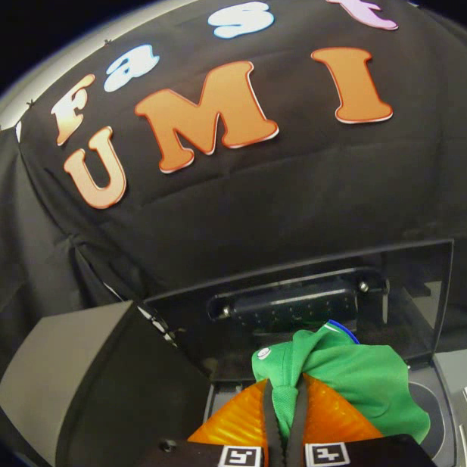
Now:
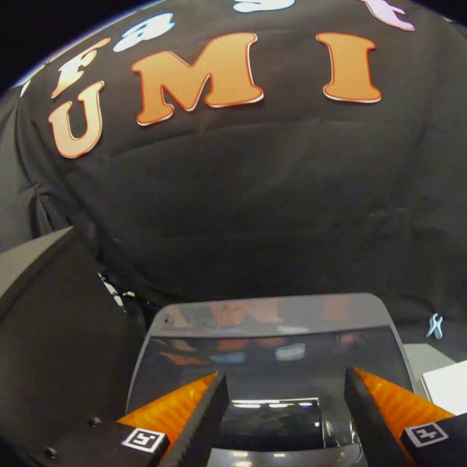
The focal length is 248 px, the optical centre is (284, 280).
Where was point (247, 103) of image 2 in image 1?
[265, 139]
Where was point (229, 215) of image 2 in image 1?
[270, 251]
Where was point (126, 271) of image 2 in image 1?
[174, 308]
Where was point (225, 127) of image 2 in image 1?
[249, 167]
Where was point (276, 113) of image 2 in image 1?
[295, 145]
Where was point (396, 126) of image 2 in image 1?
[413, 141]
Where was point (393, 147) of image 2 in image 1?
[415, 164]
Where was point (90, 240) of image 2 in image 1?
[135, 283]
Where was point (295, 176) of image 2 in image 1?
[327, 207]
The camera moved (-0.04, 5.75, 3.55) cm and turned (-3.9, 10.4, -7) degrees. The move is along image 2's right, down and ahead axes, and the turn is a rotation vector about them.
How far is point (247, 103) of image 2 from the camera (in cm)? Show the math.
Match in image 1: (265, 139)
Lens distortion: too large to triangulate
Estimated depth ≈ 48.8 cm
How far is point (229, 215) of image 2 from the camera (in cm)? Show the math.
Match in image 1: (270, 251)
Lens distortion: too large to triangulate
Estimated depth ≈ 74.1 cm
